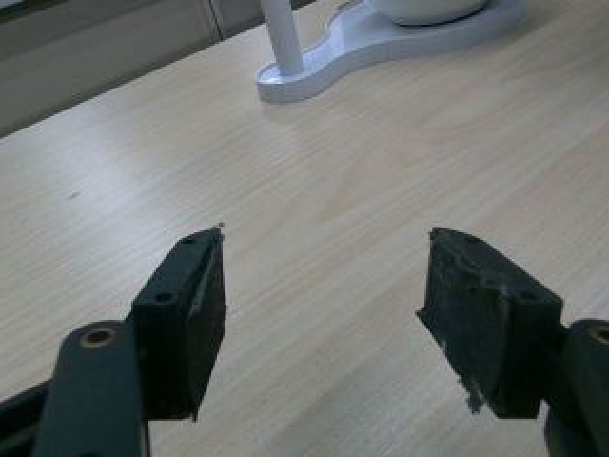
**Question:** From where this photo was taken, how far away is the spot at pixel [427, 113] (cm)? Tell me briefly.
**Answer:** Its depth is about 24.7cm.

**Question:** Give me the direct distance from the spot at pixel [560, 376] to the spot at pixel [301, 330]. [cm] Tell me briefly.
**Answer:** About 9.0cm, straight-line.

**Question:** Between the spot at pixel [157, 290] and the spot at pixel [552, 286], what's the distance (cm)? Tell me briefly.
**Answer:** Around 12.7cm.

**Question:** For my depth test, please say which of the spot at pixel [157, 290] and the spot at pixel [552, 286] is the farther object. Tell me briefly.
**Answer:** The spot at pixel [552, 286] is the more distant one.

**Question:** How far off is the spot at pixel [354, 355] from whoever took this picture (cm)? Tell me briefly.
**Answer:** The spot at pixel [354, 355] sits about 13.3cm away.

